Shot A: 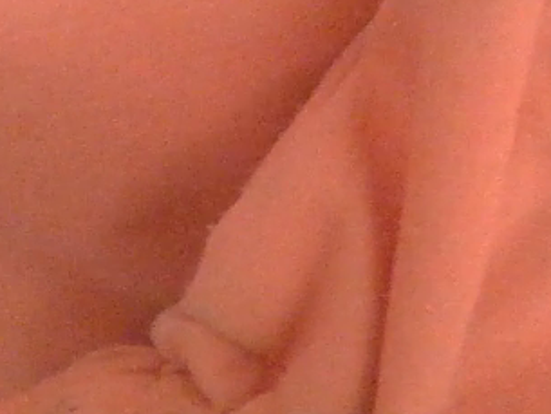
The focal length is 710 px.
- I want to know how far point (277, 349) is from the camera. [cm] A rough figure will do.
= 7
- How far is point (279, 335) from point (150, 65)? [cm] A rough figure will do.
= 3
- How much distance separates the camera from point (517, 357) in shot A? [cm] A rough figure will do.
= 9
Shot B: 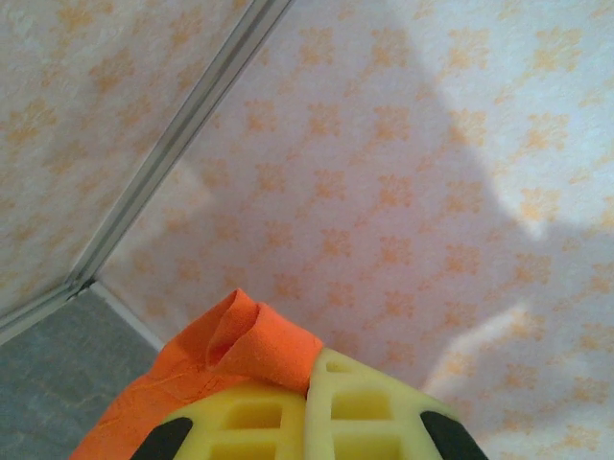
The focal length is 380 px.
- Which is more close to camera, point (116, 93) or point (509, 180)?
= point (116, 93)
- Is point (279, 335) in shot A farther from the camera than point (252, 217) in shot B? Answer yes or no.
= no
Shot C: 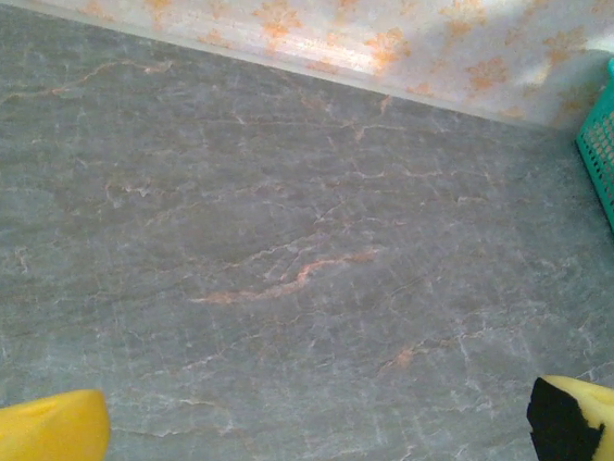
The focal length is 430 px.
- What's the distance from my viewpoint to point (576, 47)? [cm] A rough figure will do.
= 54
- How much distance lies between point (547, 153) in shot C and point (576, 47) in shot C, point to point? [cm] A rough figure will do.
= 13
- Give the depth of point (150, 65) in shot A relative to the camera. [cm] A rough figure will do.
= 8
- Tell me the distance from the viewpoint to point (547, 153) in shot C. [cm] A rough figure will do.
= 57
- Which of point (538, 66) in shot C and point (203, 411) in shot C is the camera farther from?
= point (538, 66) in shot C
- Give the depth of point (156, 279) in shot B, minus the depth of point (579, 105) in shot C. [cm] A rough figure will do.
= 11
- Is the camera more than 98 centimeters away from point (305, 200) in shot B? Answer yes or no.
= no
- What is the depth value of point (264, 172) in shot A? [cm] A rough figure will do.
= 7
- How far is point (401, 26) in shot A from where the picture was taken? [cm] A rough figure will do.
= 7
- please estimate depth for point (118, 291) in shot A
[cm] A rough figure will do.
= 8
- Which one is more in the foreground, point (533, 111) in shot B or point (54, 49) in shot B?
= point (54, 49) in shot B
